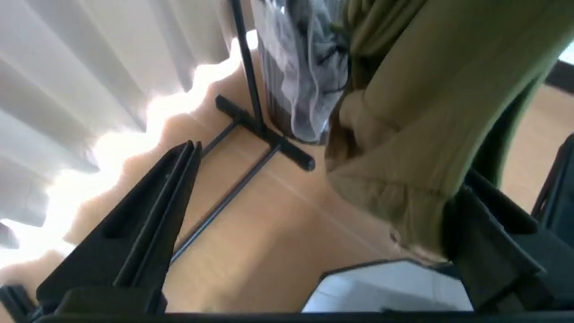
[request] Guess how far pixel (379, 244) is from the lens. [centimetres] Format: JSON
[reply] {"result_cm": 77.3}
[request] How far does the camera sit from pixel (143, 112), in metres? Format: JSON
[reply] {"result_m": 0.860}
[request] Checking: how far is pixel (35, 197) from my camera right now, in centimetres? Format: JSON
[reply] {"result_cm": 73.9}
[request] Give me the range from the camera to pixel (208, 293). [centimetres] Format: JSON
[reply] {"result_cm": 71.8}
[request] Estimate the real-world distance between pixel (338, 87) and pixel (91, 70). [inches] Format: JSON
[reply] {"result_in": 23.2}
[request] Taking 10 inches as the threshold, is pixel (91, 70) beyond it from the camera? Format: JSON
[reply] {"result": true}
